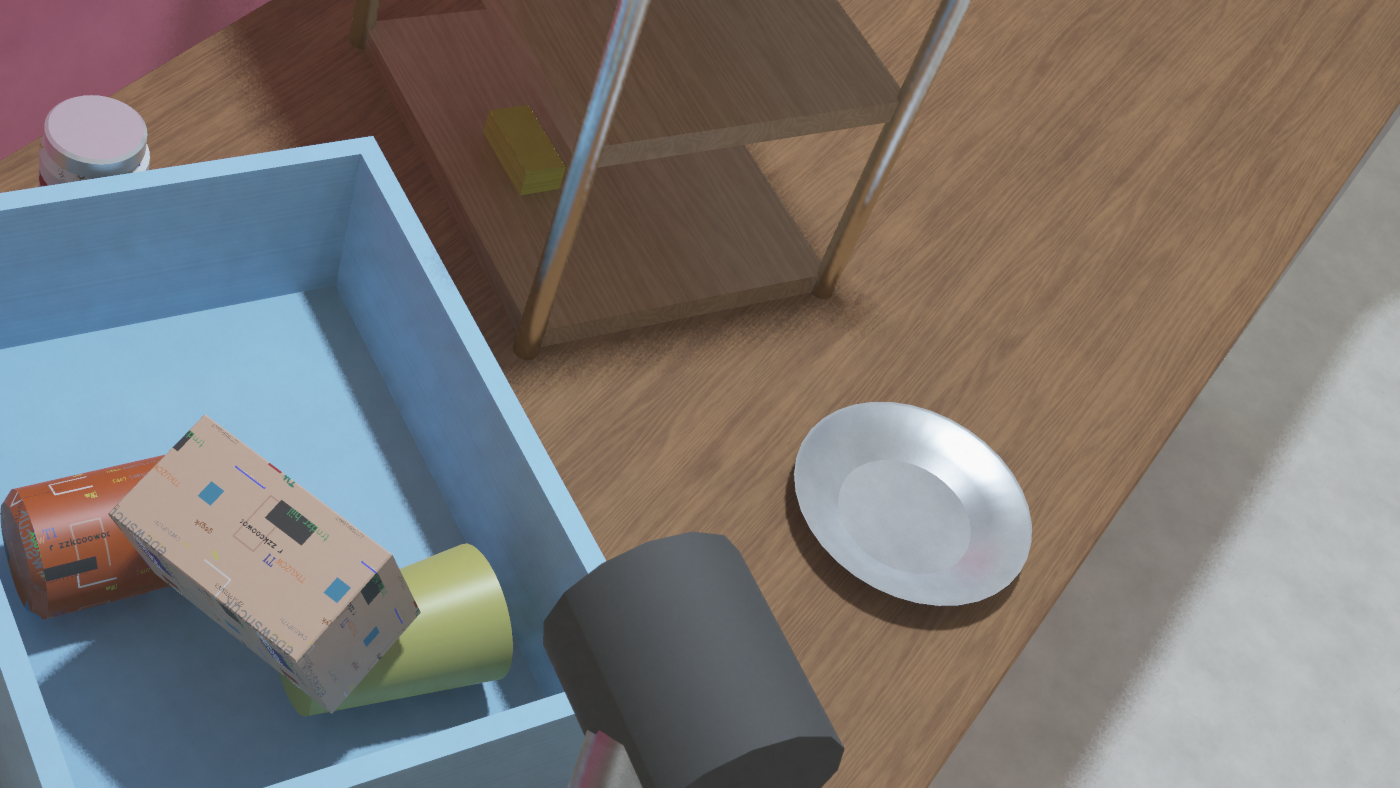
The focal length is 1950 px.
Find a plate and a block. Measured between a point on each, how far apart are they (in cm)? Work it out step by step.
Plate: pixel (913, 503), depth ≈ 126.0 cm
Block: pixel (524, 149), depth ≈ 132.0 cm
Difference in the image plane ≈ 34.9 cm
Depth difference = 132.0 - 126.0 = 6.0 cm
Straight-line distance = sqrt(difference in the image plane^2 + depth difference^2) = sqrt(34.9^2 + 6.0^2) = 35.4 cm
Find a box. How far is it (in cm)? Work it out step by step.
Pixel: (268, 562)
Opposite edges: (153, 468), (384, 652)
Span in the image = sqrt((384 - 153)^2 + (652 - 468)^2) = 295 px
Physical span ≈ 14.6 cm
Distance from the camera = focal length * physical span / span in the image = 1950 * 14.6 / 295 = 96.5 cm
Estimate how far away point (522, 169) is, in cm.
131.1
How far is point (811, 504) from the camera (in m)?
1.219
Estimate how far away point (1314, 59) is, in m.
1.729
